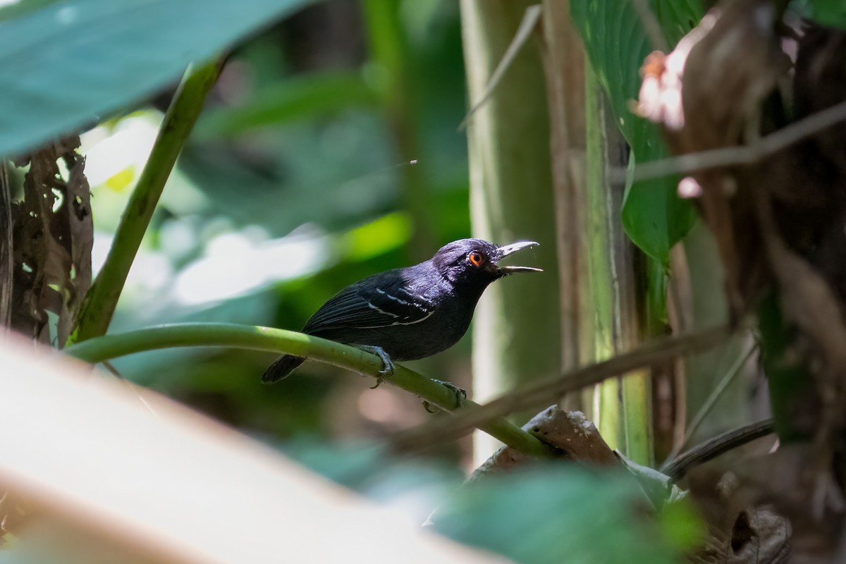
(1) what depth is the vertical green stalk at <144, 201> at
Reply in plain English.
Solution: Relative to the camera, the vertical green stalk at <144, 201> sits at a depth of 66.2 centimetres.
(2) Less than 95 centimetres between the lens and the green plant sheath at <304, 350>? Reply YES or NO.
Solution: YES
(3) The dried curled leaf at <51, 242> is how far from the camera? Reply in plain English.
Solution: From the lens, the dried curled leaf at <51, 242> is about 66.3 centimetres away.
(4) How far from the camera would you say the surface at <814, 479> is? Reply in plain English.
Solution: From the lens, the surface at <814, 479> is about 54.0 centimetres away.
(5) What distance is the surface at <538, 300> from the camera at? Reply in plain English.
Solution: The z-distance from the camera to the surface at <538, 300> is 80.9 centimetres.
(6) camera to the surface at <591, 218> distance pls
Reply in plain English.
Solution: Relative to the camera, the surface at <591, 218> sits at a depth of 72.3 centimetres.
